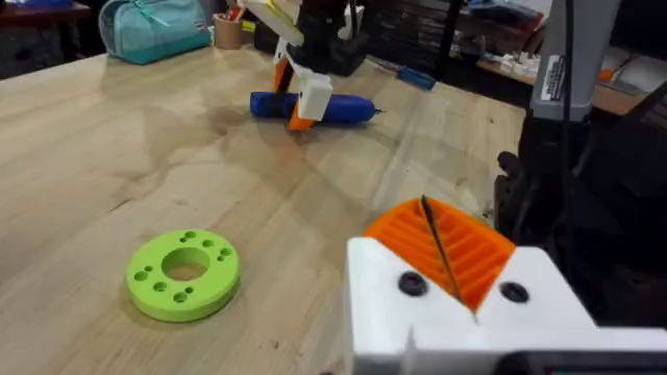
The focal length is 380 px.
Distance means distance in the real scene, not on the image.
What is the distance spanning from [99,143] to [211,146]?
0.132 m

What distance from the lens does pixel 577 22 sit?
0.354 meters

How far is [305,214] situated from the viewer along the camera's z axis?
1.426ft

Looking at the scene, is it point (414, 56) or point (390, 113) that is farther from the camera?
point (414, 56)

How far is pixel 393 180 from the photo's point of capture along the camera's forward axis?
1.725 feet

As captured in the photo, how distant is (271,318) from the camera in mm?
320

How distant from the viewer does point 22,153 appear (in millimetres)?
426

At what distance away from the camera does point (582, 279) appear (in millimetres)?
401

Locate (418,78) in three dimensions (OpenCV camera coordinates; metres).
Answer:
(0.201, -0.258, 0.868)

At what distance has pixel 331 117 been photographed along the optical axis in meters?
0.612

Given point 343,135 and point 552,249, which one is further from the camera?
point 343,135

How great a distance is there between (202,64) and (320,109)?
33.8 centimetres

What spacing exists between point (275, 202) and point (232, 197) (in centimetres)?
4.9

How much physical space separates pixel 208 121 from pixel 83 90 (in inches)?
7.65

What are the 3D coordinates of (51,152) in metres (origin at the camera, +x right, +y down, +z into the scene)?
(-0.322, -0.045, 0.437)

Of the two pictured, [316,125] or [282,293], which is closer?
[282,293]

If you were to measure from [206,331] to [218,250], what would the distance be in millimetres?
72

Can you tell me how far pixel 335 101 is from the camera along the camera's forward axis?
23.65 inches

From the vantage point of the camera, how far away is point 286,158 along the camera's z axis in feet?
1.713

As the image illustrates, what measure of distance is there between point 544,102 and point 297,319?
13.18 inches

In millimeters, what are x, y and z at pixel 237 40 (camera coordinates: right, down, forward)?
(-208, -336, 845)

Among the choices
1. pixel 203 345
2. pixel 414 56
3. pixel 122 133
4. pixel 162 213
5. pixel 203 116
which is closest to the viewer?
pixel 203 345

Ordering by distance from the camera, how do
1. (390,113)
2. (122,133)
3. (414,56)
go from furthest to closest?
(414,56) > (390,113) > (122,133)
